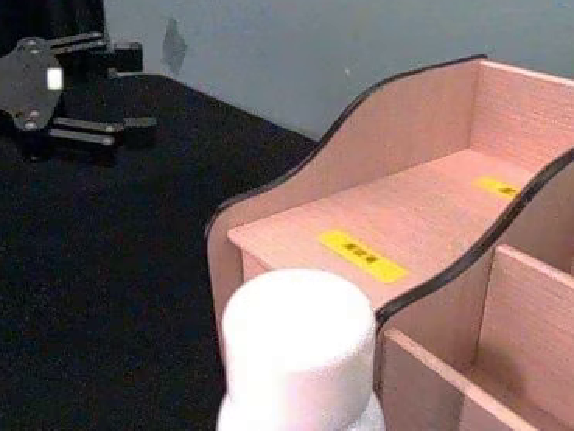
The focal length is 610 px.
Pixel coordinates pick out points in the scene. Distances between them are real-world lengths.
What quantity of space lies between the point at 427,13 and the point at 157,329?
0.314 metres

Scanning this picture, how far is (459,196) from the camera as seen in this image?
1.072 feet

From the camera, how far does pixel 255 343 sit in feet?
0.394

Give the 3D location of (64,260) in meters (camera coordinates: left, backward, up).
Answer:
(0.162, -0.440, -0.033)

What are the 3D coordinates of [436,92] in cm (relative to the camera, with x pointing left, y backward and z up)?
(-8.3, -34.9, 6.8)

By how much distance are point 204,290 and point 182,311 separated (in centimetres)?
2.6

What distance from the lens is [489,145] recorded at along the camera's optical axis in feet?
1.216

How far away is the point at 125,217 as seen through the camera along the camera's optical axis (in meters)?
0.499

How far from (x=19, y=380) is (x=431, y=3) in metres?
0.389

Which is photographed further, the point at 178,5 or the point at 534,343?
the point at 178,5

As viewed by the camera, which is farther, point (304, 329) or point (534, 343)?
point (534, 343)

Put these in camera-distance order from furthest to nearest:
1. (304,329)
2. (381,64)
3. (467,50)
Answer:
(381,64) → (467,50) → (304,329)

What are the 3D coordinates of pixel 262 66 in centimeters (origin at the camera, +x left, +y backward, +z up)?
(2.8, -68.1, 16.2)

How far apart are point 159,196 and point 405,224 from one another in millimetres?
286

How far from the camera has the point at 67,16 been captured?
935mm

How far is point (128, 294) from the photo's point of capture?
400 millimetres

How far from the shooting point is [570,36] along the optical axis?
0.401m

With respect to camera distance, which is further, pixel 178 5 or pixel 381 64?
pixel 178 5

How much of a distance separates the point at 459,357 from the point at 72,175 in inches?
17.08

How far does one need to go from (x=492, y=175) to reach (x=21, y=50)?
29.2 cm

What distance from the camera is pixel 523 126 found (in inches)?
13.65

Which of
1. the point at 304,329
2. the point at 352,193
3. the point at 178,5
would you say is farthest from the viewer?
the point at 178,5

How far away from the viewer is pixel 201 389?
0.320 meters
